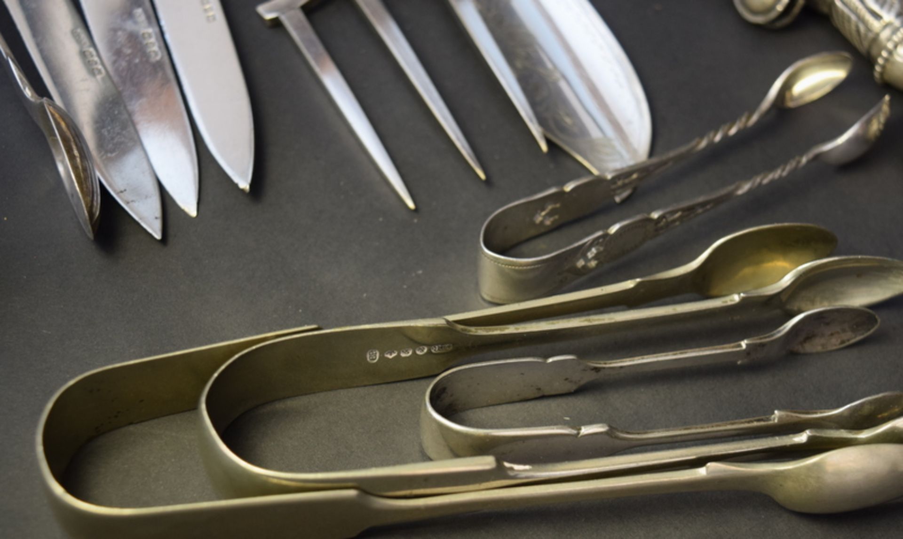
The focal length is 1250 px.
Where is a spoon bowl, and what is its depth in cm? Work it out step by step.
Position in the image: (758, 258)
Edge pixels: (692, 280), (836, 237)
Size in the image = √((836 - 692)² + (280 - 237)²) = 150 px
True size ≈ 3.3 cm
Distance = focal length × true size / size in the image = 1250 × 3.3 / 150 = 27.5 cm
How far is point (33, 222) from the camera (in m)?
0.274
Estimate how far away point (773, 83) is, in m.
0.320
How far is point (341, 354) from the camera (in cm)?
25.0
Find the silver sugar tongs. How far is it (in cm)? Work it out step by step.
Position in the image: (609, 437)
Edge pixels: (421, 423), (901, 394)
Size in the image = √((901 - 421)² + (423 - 394)²) = 481 px
True size ≈ 9.6 cm
Distance = focal length × true size / size in the image = 1250 × 9.6 / 481 = 24.9 cm
